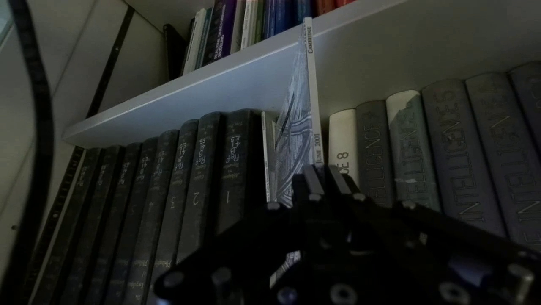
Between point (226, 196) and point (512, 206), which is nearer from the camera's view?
point (512, 206)

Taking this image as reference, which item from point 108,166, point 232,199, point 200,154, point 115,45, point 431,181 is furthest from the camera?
point 115,45

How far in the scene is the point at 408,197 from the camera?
0.299 meters

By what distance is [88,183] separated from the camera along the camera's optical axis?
53.1cm

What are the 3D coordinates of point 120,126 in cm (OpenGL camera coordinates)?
(-24.2, 4.2, -48.0)

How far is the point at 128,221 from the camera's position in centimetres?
45.7

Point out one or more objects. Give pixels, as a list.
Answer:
- dark cable (40, 91)
- thin white-spined paperback (299, 135)

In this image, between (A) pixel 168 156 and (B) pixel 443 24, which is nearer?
(B) pixel 443 24

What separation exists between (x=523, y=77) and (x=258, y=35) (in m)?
0.410

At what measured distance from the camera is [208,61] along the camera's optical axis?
23.69 inches

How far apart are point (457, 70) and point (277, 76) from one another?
0.628 ft

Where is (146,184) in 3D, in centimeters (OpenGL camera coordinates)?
(-19.3, -5.2, -46.7)

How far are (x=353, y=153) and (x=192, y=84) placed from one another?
0.718 feet

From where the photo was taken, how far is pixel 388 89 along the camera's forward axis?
13.50 inches

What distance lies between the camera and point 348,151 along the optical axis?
1.195ft

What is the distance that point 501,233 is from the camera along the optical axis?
25.1 cm

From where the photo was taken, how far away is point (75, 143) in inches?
21.87

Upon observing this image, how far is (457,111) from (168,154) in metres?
0.390
